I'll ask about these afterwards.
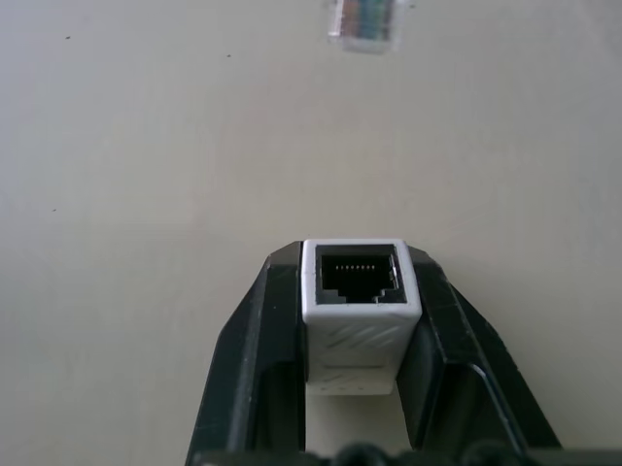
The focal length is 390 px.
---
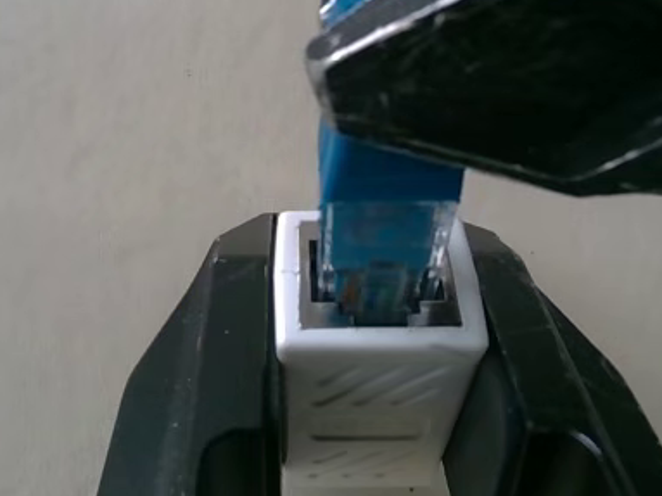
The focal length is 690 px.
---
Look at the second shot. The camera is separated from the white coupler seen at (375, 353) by 7 centimetres.
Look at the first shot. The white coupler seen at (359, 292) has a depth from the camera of 8 centimetres.
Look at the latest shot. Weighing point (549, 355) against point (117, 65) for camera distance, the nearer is point (549, 355).
